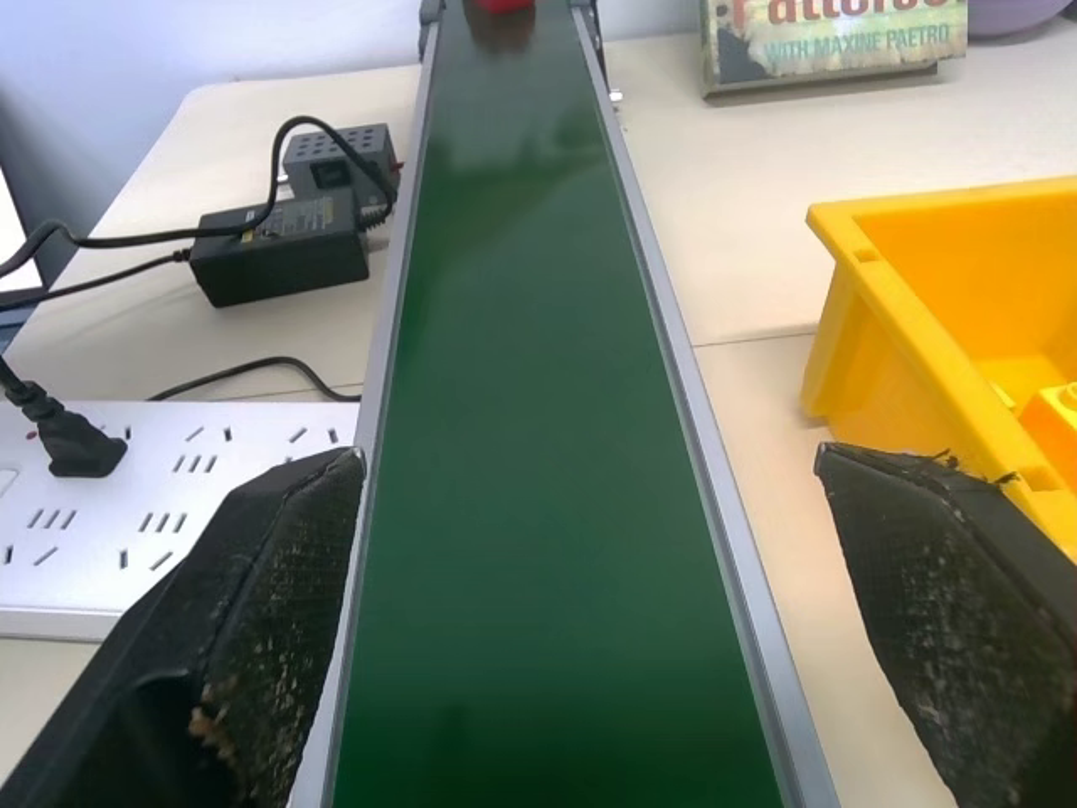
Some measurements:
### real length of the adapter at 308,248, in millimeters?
It's 87 millimeters long.

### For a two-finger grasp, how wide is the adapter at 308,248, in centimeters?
Probably around 4.2 centimeters.

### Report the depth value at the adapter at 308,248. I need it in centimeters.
The adapter at 308,248 sits about 34.2 centimeters away.

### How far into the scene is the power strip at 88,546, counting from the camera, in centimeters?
It's 22.0 centimeters away.

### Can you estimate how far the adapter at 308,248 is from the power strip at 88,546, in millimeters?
I get 181 millimeters.

